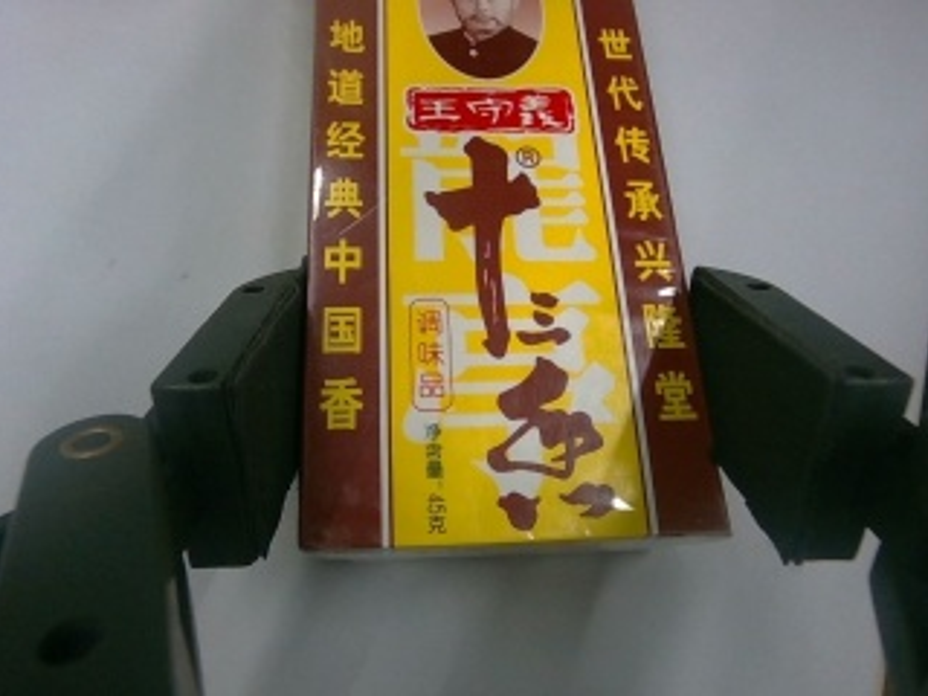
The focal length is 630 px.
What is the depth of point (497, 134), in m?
0.10
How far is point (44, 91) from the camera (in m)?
0.12
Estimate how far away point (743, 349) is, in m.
0.08
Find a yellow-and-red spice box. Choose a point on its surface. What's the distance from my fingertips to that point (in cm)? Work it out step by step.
Where the fingertips would meet: at (485, 321), depth: about 10.8 cm
Yellow-and-red spice box: at (506, 427), depth: about 8.3 cm
Forward = object depth - fingertip depth = 8.3 - 10.8 = -2.5 cm
Right of the fingertips: about 0.2 cm
Down from the fingertips: about 1.5 cm
Distance = sqrt(forward^2 + right^2 + down^2) = sqrt((-2.5)^2 + 0.2^2 + 1.5^2) = 2.9 cm
